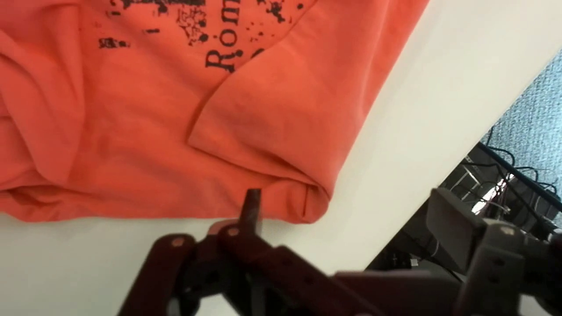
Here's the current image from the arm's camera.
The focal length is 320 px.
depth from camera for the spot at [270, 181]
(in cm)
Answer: I'd say 24.2 cm.
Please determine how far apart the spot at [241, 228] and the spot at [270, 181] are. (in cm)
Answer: Estimated: 12.2 cm.
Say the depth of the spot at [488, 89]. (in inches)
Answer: That's 9.8 in.
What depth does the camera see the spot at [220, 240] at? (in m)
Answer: The depth is 0.112 m.
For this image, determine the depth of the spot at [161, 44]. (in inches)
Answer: Maybe 7.8 in.
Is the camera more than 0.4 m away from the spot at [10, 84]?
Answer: No.
